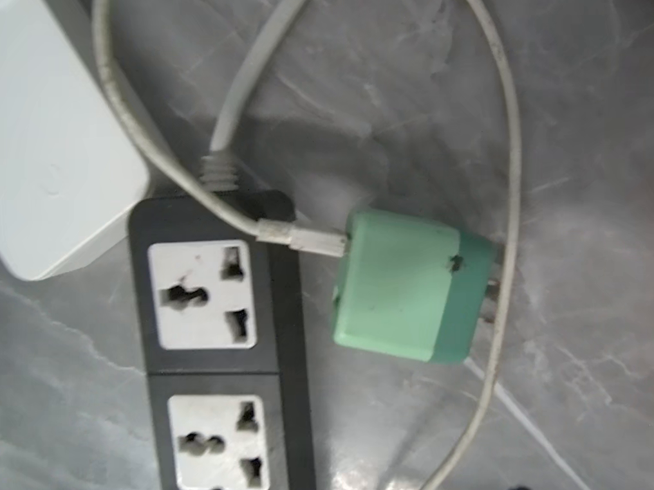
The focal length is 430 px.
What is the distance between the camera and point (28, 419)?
0.20m

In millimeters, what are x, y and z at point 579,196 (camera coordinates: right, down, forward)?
(91, -16, 150)

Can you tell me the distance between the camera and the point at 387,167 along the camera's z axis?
0.16m

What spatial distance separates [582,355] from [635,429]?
34 millimetres

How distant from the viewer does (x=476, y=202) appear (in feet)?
0.52

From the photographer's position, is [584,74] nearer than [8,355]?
Yes

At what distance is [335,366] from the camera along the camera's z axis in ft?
0.57

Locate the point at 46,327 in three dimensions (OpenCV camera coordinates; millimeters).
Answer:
(-122, 34, 197)

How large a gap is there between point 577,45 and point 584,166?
1.51 inches

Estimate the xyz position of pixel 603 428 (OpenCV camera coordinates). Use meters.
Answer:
(0.107, 0.066, 0.156)

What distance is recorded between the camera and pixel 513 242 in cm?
14.9

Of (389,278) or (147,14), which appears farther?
(147,14)

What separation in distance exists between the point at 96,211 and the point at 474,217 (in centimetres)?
13.7

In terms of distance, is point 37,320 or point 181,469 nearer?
point 181,469

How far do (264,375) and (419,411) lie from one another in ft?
0.21

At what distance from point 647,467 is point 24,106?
10.21 inches

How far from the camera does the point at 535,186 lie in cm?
15.2

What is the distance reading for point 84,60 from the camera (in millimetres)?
157

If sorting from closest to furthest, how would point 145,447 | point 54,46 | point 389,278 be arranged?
1. point 389,278
2. point 54,46
3. point 145,447

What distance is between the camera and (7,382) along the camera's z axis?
204 millimetres

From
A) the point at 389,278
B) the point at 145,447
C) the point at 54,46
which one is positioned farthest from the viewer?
the point at 145,447

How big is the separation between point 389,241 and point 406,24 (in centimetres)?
7.5

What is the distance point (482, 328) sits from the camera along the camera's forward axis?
0.16 metres
